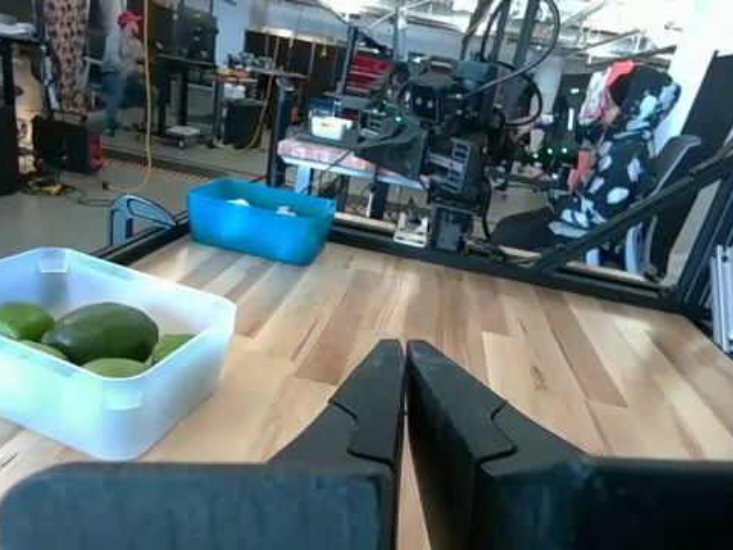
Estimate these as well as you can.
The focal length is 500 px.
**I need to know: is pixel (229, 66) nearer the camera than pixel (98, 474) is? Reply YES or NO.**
NO

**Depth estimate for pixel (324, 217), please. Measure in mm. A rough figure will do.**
Roughly 644 mm

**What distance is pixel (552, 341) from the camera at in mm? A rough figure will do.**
Roughly 552 mm

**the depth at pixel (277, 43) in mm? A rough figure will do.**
Roughly 4384 mm

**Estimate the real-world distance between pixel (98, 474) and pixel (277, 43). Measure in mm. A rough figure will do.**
Roughly 4880 mm

